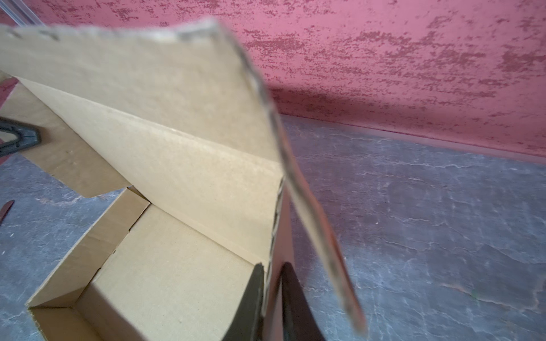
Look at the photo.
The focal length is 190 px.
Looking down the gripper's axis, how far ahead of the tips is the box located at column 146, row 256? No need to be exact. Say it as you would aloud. one hundred twenty-seven millimetres
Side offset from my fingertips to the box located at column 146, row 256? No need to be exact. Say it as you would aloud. left: one hundred seventy-seven millimetres
